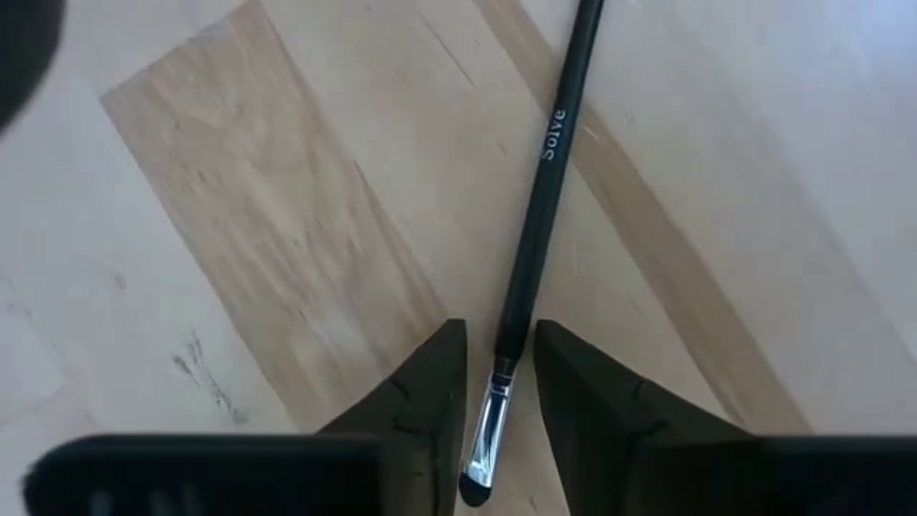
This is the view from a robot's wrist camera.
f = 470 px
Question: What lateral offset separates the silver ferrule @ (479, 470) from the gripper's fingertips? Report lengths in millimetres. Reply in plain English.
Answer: Just about 6 mm to the left.

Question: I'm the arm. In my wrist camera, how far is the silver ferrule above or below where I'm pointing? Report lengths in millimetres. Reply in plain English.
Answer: 25 mm down in the tool frame.

